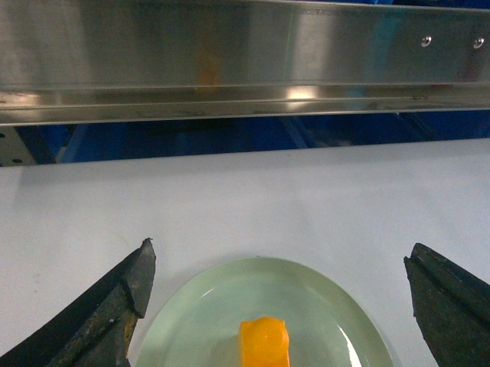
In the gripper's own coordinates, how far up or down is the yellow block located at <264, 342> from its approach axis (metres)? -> The up/down offset of the yellow block located at <264, 342> from the tool axis, in gripper coordinates, is 0.106 m down.
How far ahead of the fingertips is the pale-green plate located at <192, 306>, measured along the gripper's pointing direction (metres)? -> 0.089 m along the approach axis.
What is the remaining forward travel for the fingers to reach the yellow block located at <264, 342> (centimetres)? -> 4.0 cm along the approach axis.
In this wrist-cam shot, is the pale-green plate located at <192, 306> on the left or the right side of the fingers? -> Pretty sure it's left.
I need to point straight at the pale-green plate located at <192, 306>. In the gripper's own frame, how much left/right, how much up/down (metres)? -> You'd move 0.054 m to the left and 0.134 m down.
